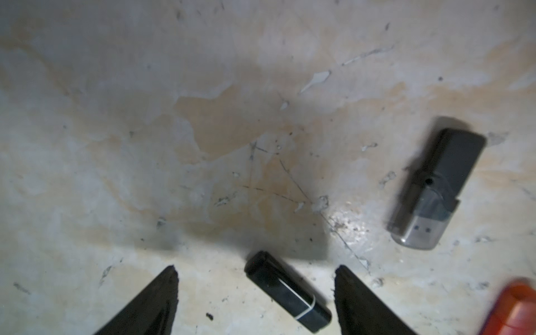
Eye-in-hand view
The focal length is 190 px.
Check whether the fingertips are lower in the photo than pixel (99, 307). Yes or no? no
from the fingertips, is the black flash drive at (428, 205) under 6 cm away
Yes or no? no
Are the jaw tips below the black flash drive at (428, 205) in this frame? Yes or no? yes
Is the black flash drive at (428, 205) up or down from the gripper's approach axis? up
